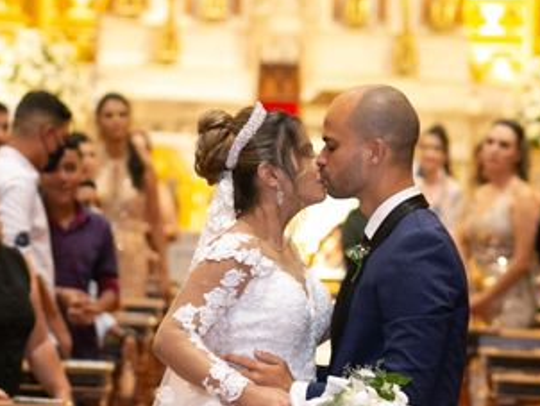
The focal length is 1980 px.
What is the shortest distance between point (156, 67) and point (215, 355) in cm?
1232

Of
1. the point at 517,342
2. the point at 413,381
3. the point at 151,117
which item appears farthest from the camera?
the point at 151,117

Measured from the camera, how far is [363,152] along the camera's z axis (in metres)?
4.35

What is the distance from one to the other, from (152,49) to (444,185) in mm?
6555

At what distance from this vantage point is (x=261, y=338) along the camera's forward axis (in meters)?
4.74

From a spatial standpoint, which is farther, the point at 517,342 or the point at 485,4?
the point at 485,4

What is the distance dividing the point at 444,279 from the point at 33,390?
3420 millimetres

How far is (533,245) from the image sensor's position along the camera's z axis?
9636 mm

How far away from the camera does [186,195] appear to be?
16.5 m

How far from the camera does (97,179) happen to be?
10.5 metres

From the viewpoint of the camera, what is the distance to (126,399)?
11.2m

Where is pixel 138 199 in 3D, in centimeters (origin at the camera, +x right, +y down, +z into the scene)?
(-70, -2, 1054)

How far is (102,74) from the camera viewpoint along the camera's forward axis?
16.8m

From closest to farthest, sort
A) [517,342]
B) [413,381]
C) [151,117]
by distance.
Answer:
[413,381], [517,342], [151,117]

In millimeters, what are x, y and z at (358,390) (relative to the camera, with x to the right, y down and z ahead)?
(183, 388, 4096)

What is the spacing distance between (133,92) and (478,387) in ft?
23.5

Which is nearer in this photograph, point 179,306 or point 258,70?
point 179,306

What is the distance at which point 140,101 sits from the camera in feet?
54.7

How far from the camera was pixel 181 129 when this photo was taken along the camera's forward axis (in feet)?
54.7

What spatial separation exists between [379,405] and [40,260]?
3.84m

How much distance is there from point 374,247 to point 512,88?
507 inches

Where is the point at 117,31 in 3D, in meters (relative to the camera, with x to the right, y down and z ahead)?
(-1.32, -1.48, 17.12)
